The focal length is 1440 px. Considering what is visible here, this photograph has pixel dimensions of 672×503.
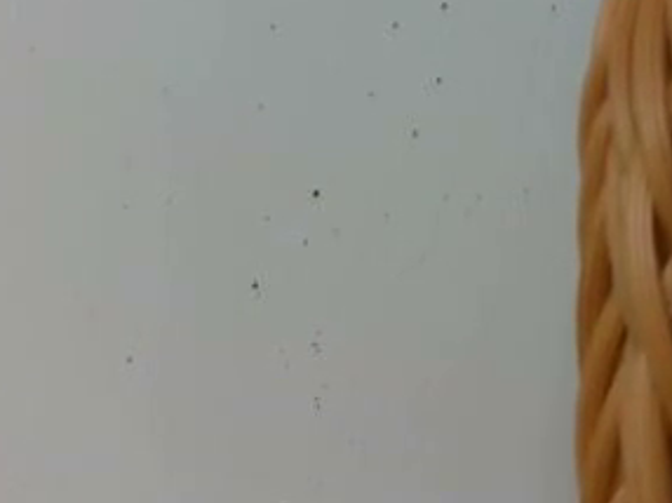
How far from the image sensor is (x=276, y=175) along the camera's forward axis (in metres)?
0.27

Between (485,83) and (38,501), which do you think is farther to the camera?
(485,83)

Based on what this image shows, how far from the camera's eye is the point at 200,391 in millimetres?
257

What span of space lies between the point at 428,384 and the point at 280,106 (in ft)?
0.20

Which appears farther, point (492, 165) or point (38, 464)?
point (492, 165)

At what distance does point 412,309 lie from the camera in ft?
0.92

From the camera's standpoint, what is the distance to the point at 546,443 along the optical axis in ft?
0.97

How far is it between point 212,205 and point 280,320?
0.082ft

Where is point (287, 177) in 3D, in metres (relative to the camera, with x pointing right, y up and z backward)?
(-0.009, 0.014, -0.270)

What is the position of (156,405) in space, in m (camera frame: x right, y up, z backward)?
(-0.032, -0.027, -0.253)

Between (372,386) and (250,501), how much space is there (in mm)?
33

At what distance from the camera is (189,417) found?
0.840 feet

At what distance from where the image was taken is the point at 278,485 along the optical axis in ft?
0.86

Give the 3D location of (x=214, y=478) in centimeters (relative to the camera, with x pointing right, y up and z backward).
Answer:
(-2.2, -4.0, -25.7)

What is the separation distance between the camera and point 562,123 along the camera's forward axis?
0.996 ft

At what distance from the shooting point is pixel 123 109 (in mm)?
256

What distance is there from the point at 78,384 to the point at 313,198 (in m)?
0.06

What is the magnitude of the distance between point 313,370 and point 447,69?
0.07 meters

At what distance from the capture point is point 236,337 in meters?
0.26

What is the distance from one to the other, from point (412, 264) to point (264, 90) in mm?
45
